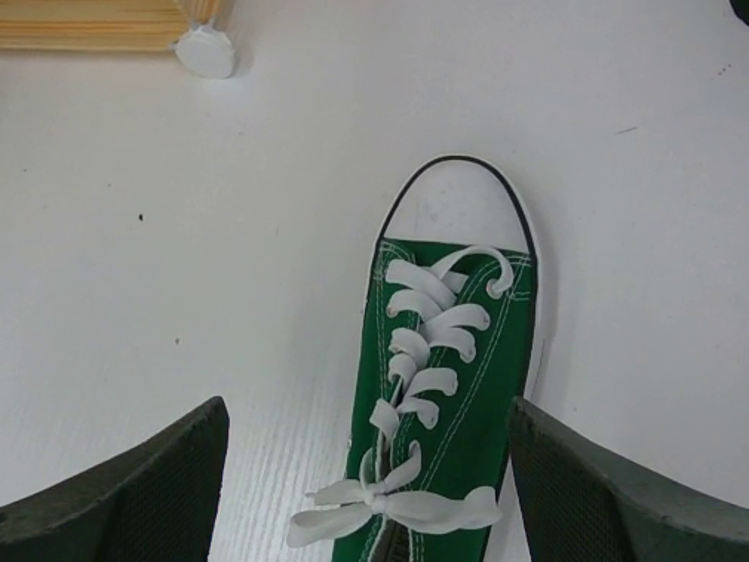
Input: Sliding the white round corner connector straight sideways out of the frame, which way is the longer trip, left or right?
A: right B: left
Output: A
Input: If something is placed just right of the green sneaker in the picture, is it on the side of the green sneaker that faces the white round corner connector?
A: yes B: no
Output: B
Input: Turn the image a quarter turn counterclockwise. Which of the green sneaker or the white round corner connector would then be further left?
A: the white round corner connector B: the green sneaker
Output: A
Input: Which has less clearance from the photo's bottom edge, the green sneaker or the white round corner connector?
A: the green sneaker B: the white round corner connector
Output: A
